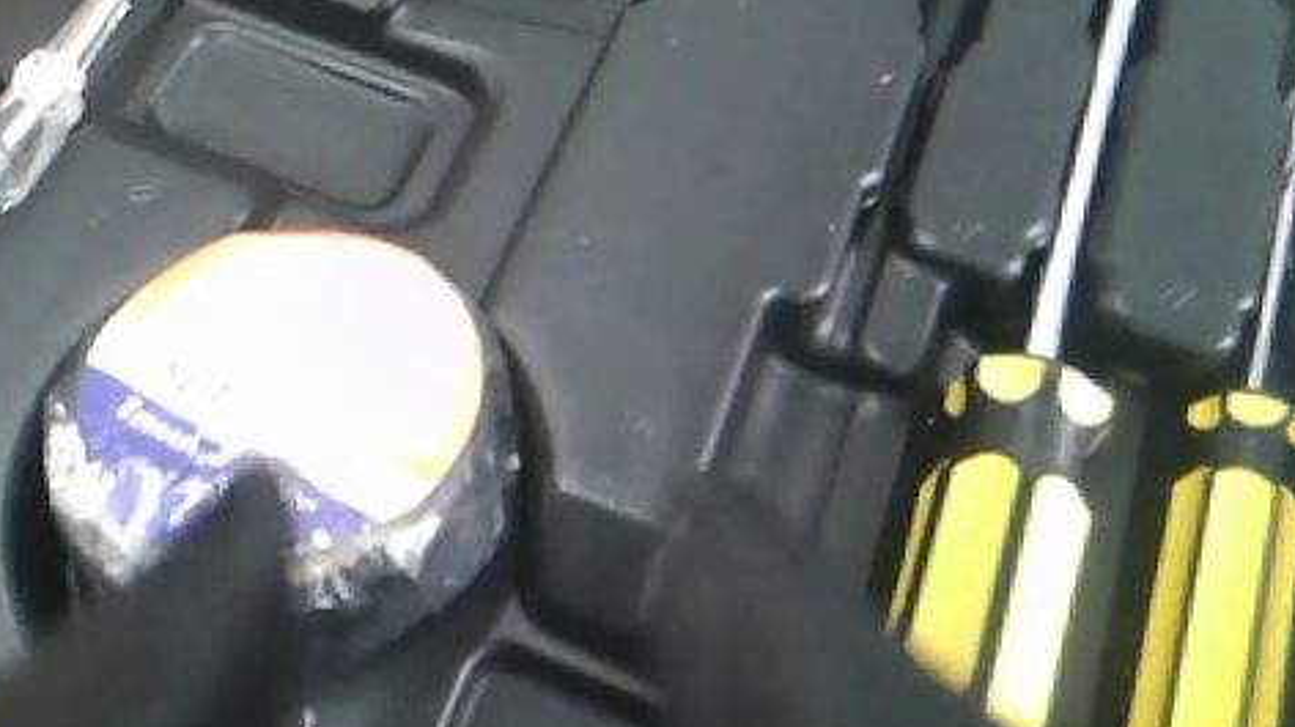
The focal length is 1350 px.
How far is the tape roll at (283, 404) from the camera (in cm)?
15.4
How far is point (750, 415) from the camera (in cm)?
17.4
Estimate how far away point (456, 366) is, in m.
0.156
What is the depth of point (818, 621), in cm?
8.9
